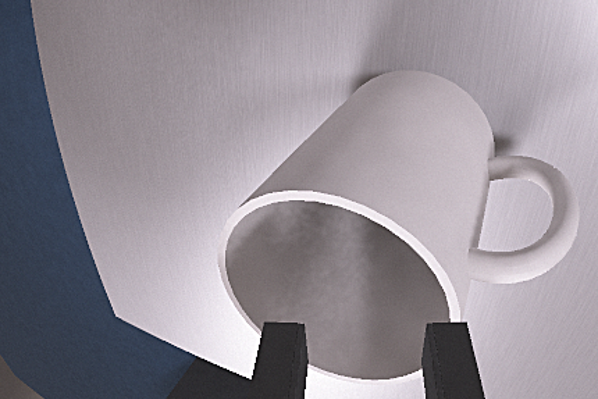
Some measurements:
Needed: the hand-frame displacement taking the fingertips to point (431,136). Roughly is fine. Spell it out.
right by twenty-four millimetres; up by thirty-one millimetres; forward by sixty-seven millimetres
Forward distance along the gripper's pointing direction, fingertips to the mug? Roughly is fine. Spell it out.
eighty-eight millimetres
